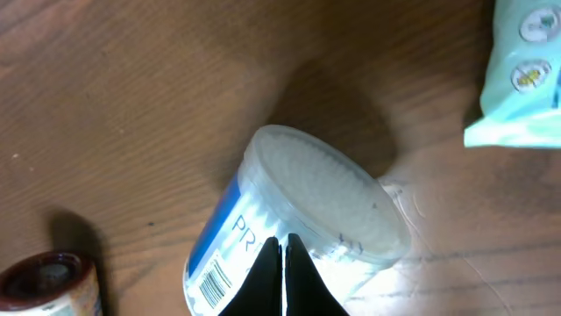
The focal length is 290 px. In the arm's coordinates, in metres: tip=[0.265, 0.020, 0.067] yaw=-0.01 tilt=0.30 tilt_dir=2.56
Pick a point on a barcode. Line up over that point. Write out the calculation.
Barcode: pixel (211, 282)
Spot straight below the gripper: (312, 181)
Error right in the image ≈ -0.034 m
Error up in the image ≈ -0.027 m
Image right, in the arm's axes = (cos(yaw), sin(yaw)) = (cos(-0.01), sin(-0.01)) = (1.000, -0.010)
Image up, in the arm's axes = (-sin(yaw), cos(yaw)) = (0.010, 1.000)
Move = error right * image right + error up * image up = -0.034 * (1.000, -0.010) + (-0.027) * (0.010, 1.000) = (-0.034, -0.027) m
New position = tip + move = (0.265, 0.020) + (-0.034, -0.027) = (0.231, -0.007) m
Distance to move = sqrt((-0.034)^2 + (-0.027)^2) = 0.043 m
Already lined up (within 0.02 m)? 0.043 >= 0.02, so no
